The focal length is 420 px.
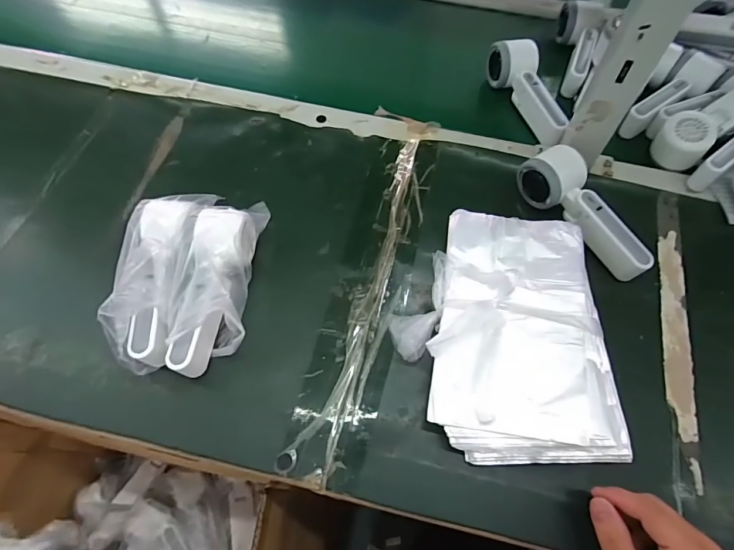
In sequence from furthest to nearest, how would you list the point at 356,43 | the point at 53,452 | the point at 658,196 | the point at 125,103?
the point at 356,43
the point at 53,452
the point at 125,103
the point at 658,196

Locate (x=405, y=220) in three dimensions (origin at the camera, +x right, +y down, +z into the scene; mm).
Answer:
(46, -62, 468)

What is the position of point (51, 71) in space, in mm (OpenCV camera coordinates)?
(-433, -282, 613)

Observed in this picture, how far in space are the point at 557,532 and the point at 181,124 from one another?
617 mm

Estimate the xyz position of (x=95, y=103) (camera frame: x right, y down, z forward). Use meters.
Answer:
(-0.353, -0.225, 0.576)

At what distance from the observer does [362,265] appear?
455mm

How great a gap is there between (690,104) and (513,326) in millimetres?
398

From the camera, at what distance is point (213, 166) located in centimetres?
52.1

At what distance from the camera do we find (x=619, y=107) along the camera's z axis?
40.8 cm

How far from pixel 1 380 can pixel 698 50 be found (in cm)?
88.0

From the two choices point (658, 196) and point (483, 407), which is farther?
point (658, 196)

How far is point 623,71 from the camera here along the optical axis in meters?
0.374

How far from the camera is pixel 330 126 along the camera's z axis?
1.799 feet

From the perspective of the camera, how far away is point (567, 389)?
34.9 cm

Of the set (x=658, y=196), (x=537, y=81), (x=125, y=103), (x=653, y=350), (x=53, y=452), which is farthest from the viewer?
(x=53, y=452)

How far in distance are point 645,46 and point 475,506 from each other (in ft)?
1.413

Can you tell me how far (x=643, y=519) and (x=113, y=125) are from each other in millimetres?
698

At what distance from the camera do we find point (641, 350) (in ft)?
1.343

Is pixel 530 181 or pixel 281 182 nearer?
pixel 530 181

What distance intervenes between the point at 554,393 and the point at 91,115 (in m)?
0.640

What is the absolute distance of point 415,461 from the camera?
363mm

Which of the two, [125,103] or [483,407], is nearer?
[483,407]

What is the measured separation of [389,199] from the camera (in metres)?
0.490
